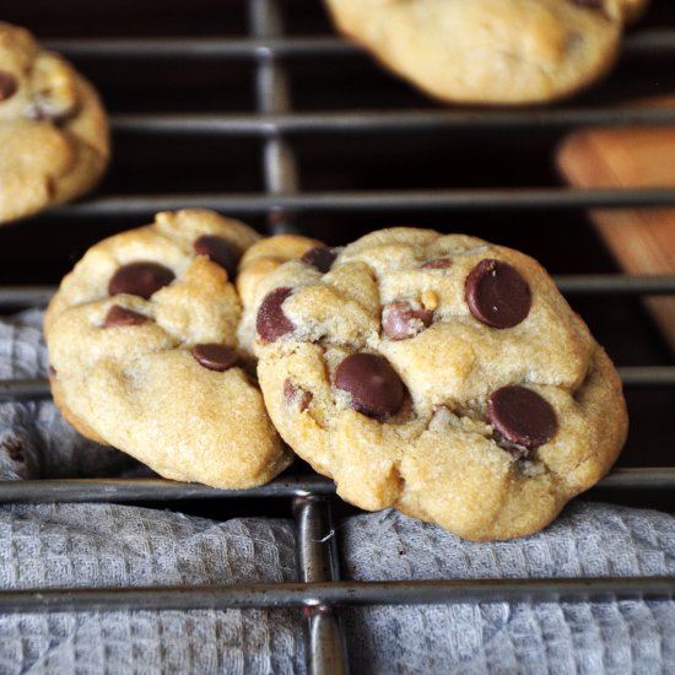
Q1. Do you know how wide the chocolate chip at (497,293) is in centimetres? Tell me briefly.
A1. 1.2 cm

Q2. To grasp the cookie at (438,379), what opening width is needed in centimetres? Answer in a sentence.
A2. I'd say 6.3 cm.

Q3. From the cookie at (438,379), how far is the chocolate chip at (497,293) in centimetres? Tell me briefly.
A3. Around 2.0 cm, point to point.

